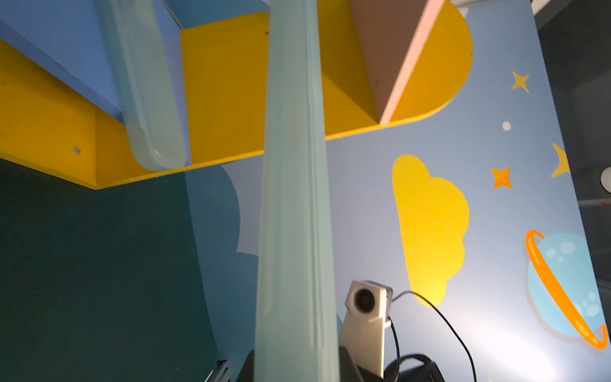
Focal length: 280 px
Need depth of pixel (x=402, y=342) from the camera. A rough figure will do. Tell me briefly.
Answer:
Roughly 70cm from the viewpoint.
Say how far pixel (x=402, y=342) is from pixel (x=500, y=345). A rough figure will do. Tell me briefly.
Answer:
Looks like 24cm.
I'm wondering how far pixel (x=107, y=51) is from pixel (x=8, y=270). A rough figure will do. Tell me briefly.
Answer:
Looks like 21cm.
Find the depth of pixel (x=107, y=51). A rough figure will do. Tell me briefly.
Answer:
23cm from the camera.
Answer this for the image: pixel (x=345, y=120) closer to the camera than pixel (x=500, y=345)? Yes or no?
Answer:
yes
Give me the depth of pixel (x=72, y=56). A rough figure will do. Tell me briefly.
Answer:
Depth: 20cm.
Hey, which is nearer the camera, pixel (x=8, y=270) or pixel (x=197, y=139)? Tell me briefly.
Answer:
Pixel (x=8, y=270) is the nearer one.
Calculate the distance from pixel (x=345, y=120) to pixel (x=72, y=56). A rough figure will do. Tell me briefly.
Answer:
approx 28cm
